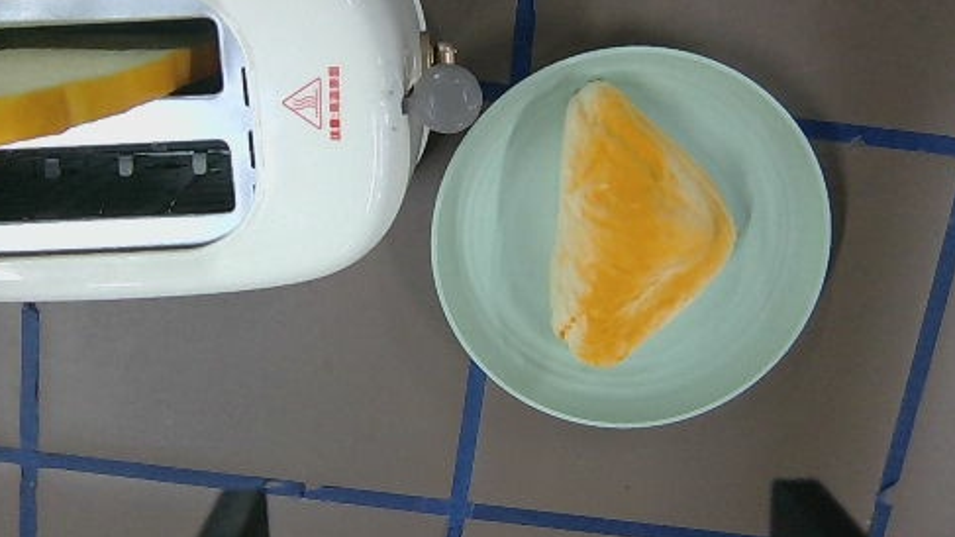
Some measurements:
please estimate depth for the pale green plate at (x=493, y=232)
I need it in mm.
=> 468
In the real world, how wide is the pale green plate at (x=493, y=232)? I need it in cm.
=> 19.8
